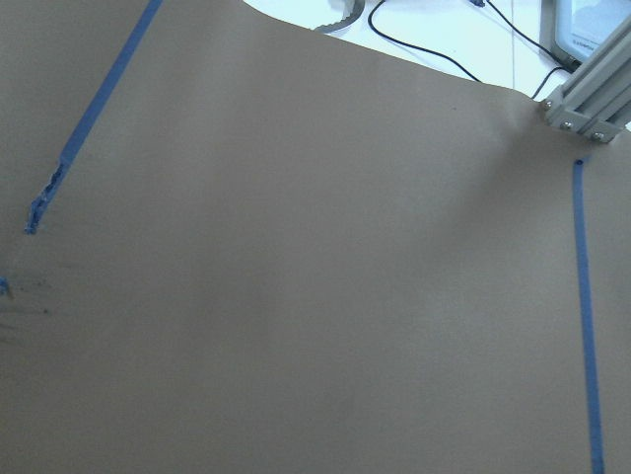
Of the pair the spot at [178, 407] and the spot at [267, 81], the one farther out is the spot at [267, 81].
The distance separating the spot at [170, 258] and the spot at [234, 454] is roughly 12.7 cm.
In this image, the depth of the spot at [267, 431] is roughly 26.9 cm.
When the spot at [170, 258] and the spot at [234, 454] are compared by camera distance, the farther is the spot at [170, 258].
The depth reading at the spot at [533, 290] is 35.1 cm.
